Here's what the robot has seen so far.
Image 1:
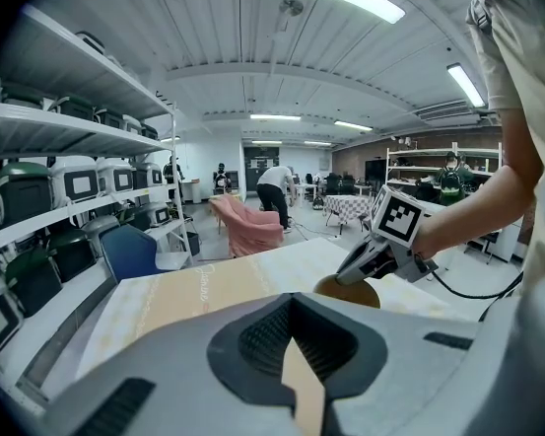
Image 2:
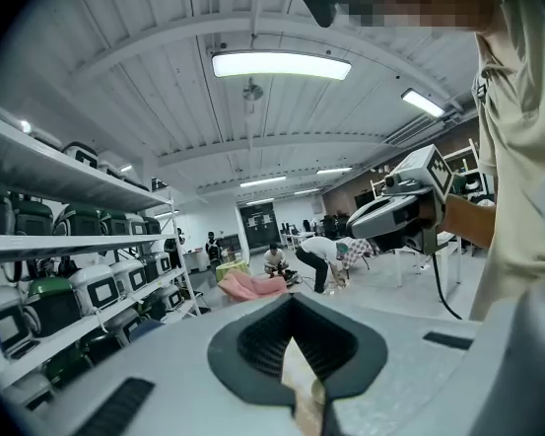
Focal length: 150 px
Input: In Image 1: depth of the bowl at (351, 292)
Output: ~0.24 metres.
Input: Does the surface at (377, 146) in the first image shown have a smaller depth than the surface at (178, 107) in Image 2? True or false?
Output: False.
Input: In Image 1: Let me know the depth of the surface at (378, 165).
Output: ~4.13 metres.
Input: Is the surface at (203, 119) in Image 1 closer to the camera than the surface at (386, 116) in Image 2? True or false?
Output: False.
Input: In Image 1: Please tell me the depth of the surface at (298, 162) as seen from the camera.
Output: ~5.26 metres.
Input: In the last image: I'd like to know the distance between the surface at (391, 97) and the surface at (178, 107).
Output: ~3.14 metres.
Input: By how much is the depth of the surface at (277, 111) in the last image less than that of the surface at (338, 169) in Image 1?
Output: 3.43 metres.
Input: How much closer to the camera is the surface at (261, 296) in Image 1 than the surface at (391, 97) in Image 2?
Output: 1.26 metres.
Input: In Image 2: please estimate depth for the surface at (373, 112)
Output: ~2.07 metres.
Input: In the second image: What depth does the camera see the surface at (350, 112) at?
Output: ~2.09 metres.
